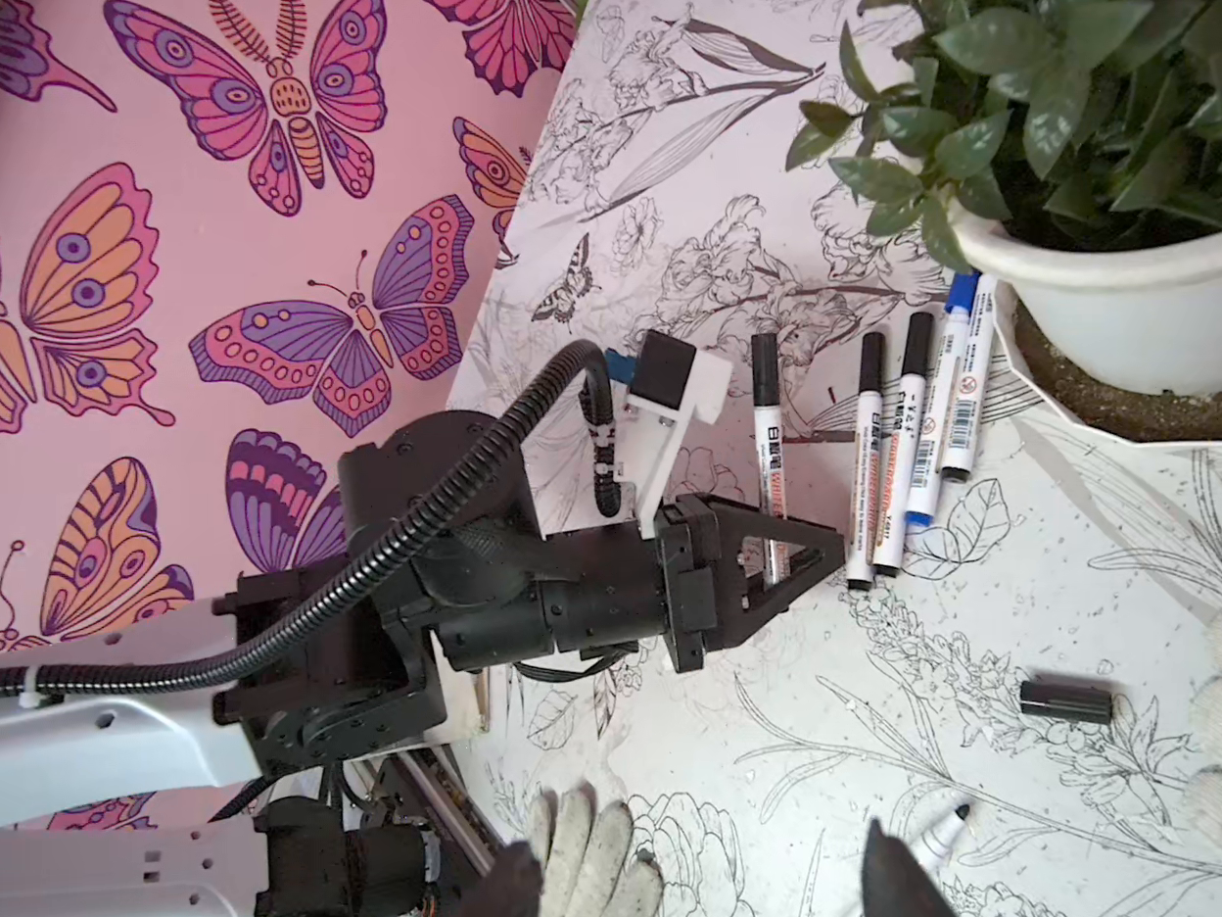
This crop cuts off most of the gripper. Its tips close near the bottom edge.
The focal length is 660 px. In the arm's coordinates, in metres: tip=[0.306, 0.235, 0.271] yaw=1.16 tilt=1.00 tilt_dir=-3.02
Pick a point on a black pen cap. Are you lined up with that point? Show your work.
Black pen cap: pixel (874, 339)
Where the gripper would land if lowered vertically: (1059, 792)
Gap right in the image ≈ -0.054 m
Gap up in the image ≈ 0.223 m
Image right, in the arm's axes = (cos(yaw), sin(yaw)) = (cos(1.16), sin(1.16)) = (0.399, 0.917)
Image up, in the arm's axes = (-sin(yaw), cos(yaw)) = (-0.917, 0.399)
Move = gap right × image right + gap up × image up = -0.054 × (0.399, 0.917) + 0.223 × (-0.917, 0.399) = (-0.226, 0.039) m
New position = tip + move = (0.306, 0.235) + (-0.226, 0.039) = (0.080, 0.274) m
Length of the move = √((-0.226)² + 0.039²) = 0.229 m
Lined up (within 0.02 m)? 0.229 ≥ 0.02, so no
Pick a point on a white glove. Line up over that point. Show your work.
White glove: pixel (600, 898)
Where the gripper would land if lowered vertically: (1059, 792)
Gap right in the image ≈ -0.275 m
Gap up in the image ≈ -0.065 m
Image right, in the arm's axes = (cos(yaw), sin(yaw)) = (cos(1.16), sin(1.16)) = (0.399, 0.917)
Image up, in the arm's axes = (-sin(yaw), cos(yaw)) = (-0.917, 0.399)
Move = gap right × image right + gap up × image up = -0.275 × (0.399, 0.917) + (-0.065) × (-0.917, 0.399) = (-0.050, -0.278) m
New position = tip + move = (0.306, 0.235) + (-0.050, -0.278) = (0.256, -0.043) m
Length of the move = √((-0.050)² + (-0.278)²) = 0.282 m
Lined up already (within 0.02 m)? 0.282 ≥ 0.02, so no
